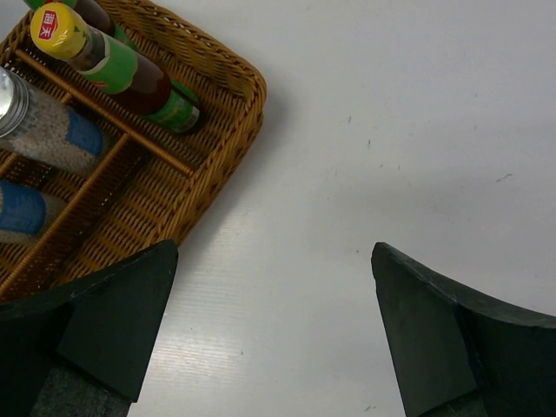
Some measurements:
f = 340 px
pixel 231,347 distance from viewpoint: 14 inches
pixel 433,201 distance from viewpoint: 15 inches
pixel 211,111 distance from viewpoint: 16 inches
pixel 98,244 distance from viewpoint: 15 inches
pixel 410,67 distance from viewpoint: 16 inches
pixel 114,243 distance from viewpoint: 15 inches
